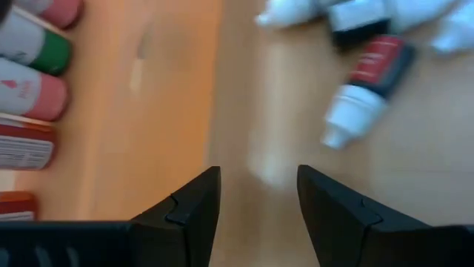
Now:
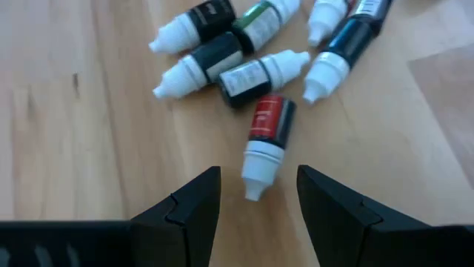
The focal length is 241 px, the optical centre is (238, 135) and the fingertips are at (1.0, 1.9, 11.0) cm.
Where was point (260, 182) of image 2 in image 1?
[347, 130]
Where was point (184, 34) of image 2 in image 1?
out of view
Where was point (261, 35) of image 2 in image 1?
out of view
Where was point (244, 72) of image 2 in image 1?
[363, 4]
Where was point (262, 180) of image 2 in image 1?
[349, 129]
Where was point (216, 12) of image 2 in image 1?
out of view
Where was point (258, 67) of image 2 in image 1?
[382, 0]
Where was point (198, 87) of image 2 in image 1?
[306, 18]
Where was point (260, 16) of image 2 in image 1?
out of view
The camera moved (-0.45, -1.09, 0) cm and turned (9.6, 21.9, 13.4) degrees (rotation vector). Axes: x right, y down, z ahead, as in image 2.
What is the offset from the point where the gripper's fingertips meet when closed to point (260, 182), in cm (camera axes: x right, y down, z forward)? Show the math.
In image 1: (347, 130)
Lens distortion: small
Without the rotation = (347, 130) rotated by (-9.6, -21.9, -13.4) degrees = (250, 157)
Disparity in y = 157 - 182 = -25 px
Pixels from centre = 157 - 135 = 22 px
Depth = (focal length · move down - pixels from centre · move ahead) / disparity = (241 · (-1.09) - 22 · 0) / (-25) = (-262.69 - 0) / (-25) = -262.69 / (-25) = 10.5 cm
Right of the camera = (x - centre x) · depth / focal length = (260 - 238) · 10.5 / 241 = 1.0 cm
Down from the camera = (y - centre y) · depth / focal length = (182 - 135) · 10.5 / 241 = 2.0 cm
Offset = (right, down, depth) - fingertips = (1.0, 2.0, 10.5) - (1.0, 1.9, 11.0) = (0.0, 0.1, -0.5) cm
Is that point where the fingertips would close? yes
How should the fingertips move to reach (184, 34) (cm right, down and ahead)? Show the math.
In image 1: out of view, so can't triangulate
Depth by eye ≈ 12.4 cm
Right of the camera = (x - centre x) · depth / focal length = (184 - 238) · 12.4 / 241 = -2.8 cm
Down from the camera = (y - centre y) · depth / focal length = (34 - 135) · 12.4 / 241 = -5.2 cm
Offset = (right, down, depth) - fingertips = (-2.8, -5.2, 12.4) - (1.0, 1.9, 11.0) = (-3.8, -7.1, 1.4) cm
Is that point where the fingertips would close? no
